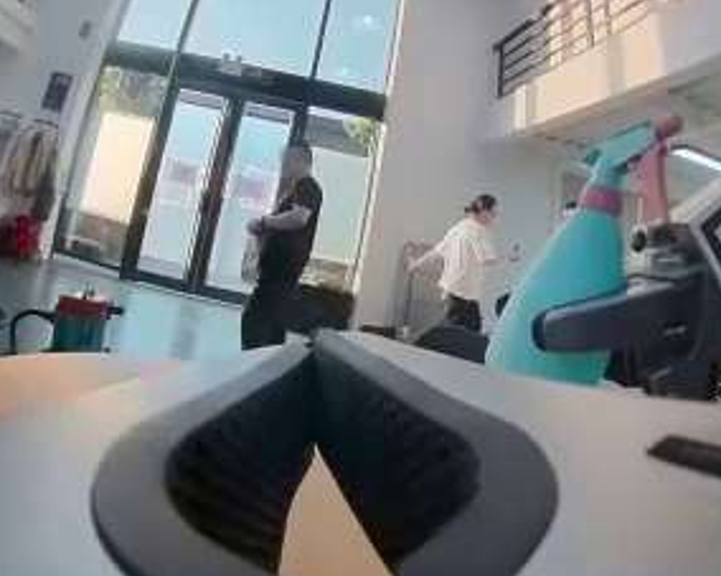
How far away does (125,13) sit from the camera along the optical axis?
315.5 centimetres

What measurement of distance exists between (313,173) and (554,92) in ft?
8.23

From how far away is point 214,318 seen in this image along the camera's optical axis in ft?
11.42

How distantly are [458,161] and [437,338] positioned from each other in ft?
9.47

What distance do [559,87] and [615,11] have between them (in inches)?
31.44

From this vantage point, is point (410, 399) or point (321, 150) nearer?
point (410, 399)

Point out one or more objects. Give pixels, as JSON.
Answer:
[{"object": "spray bottle", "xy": [580, 282]}]

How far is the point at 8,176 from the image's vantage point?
105.24 inches

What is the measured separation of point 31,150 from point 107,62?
140.9cm

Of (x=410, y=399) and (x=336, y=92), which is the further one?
(x=336, y=92)

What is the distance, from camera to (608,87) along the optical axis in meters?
2.23

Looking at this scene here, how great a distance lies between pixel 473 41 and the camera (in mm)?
3835

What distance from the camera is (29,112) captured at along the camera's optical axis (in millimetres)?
2893

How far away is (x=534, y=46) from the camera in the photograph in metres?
3.31

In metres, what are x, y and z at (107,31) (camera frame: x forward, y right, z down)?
(3.022, -2.833, -2.685)

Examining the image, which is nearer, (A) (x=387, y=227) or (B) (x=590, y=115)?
(B) (x=590, y=115)

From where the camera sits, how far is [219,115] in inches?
144.43

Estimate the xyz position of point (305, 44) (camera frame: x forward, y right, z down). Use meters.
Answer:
(3.674, -0.575, -2.709)
